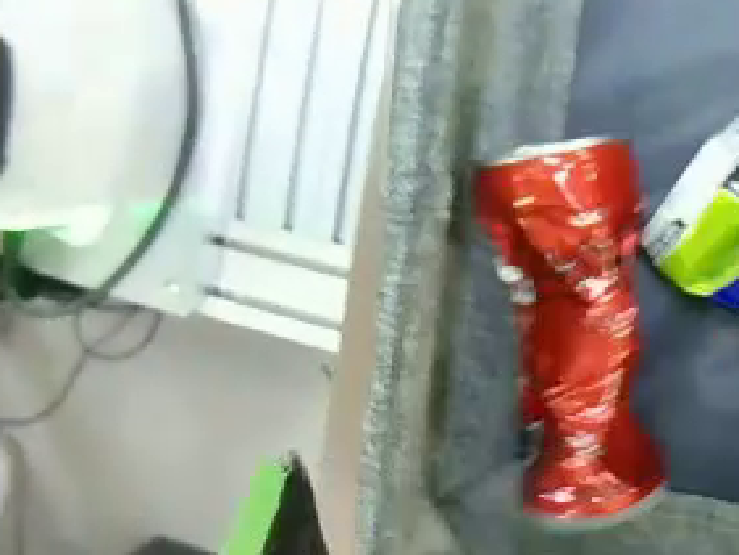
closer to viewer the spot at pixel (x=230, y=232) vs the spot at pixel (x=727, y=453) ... spot at pixel (x=727, y=453)
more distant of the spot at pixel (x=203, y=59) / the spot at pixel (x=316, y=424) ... spot at pixel (x=316, y=424)
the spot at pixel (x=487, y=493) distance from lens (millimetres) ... 336
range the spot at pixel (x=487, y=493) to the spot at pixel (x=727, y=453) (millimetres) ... 87
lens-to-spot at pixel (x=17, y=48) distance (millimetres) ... 396
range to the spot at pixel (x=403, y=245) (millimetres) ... 262
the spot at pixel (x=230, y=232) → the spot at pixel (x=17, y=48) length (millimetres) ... 177
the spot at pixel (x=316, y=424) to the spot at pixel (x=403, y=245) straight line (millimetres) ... 1115
